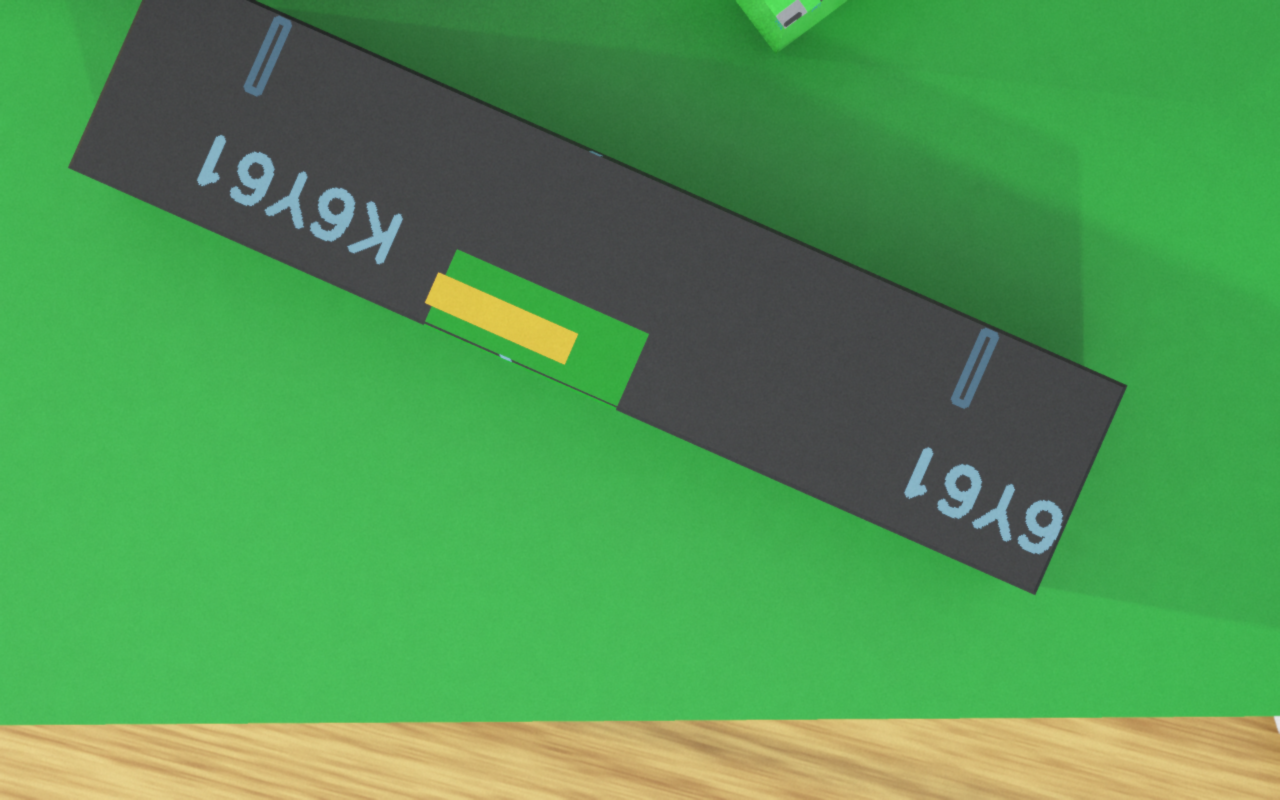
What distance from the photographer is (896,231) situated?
1.479 ft

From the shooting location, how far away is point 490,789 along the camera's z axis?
696 millimetres

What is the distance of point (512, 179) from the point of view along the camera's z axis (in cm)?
41.0

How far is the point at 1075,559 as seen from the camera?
45.0cm

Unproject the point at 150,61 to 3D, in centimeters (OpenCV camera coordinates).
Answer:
(-9.4, -6.5, 41.0)

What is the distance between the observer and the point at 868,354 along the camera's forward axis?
0.410 m

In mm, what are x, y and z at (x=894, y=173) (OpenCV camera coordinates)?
(54, -48, 451)

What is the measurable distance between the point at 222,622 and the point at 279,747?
0.256m

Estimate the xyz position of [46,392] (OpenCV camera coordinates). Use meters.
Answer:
(-0.125, -0.002, 0.451)

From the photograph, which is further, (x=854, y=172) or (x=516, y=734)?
(x=516, y=734)

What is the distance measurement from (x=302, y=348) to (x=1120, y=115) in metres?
0.179

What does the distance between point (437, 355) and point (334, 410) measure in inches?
0.97

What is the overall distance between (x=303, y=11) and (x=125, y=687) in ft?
0.482

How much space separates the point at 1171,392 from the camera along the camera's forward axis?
1.478ft

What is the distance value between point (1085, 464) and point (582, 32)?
0.455 ft

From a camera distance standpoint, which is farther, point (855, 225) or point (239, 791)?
point (239, 791)

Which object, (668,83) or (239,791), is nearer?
(668,83)

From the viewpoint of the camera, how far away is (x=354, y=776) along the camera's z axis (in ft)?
2.283

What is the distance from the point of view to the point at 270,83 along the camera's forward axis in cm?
41.0

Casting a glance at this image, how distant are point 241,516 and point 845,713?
0.133 meters

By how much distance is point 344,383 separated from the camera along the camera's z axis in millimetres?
451
